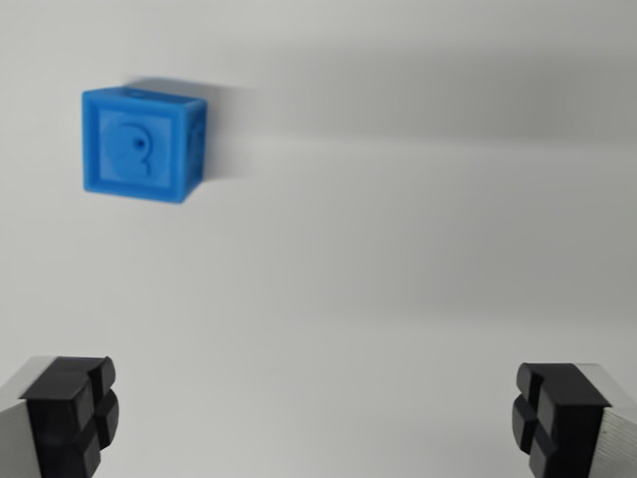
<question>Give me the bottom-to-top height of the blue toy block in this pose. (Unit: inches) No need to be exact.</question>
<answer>2 inches</answer>
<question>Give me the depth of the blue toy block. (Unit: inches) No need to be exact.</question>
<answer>11 inches</answer>
